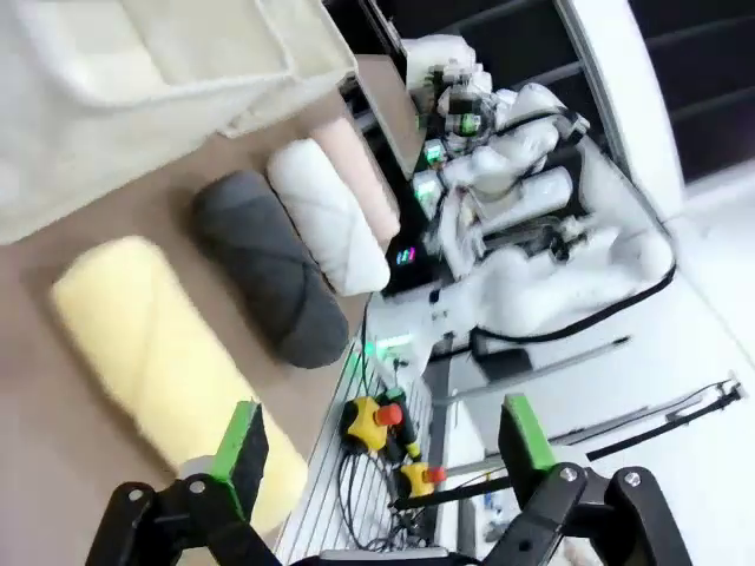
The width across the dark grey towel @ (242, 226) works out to seven centimetres.
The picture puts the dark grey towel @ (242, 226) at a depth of thirty-five centimetres.
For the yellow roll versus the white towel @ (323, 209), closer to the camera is the yellow roll.
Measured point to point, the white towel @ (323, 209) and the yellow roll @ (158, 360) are thirty-four centimetres apart.
